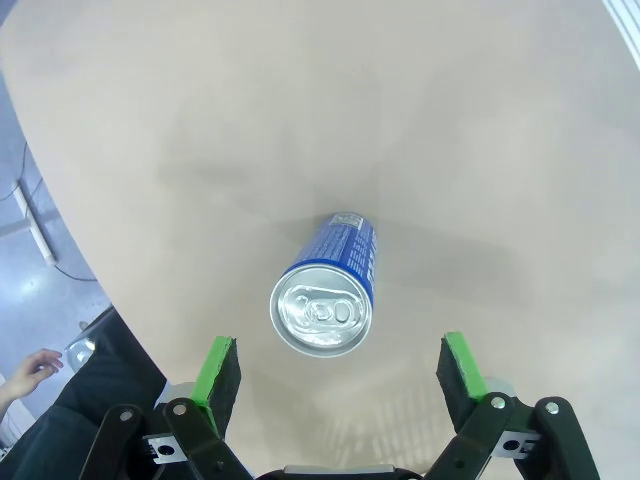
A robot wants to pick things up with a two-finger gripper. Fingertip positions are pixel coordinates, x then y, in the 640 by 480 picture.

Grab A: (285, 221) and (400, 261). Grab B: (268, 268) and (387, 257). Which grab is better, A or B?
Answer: B

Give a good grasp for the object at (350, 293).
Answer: [[268, 267], [388, 312]]

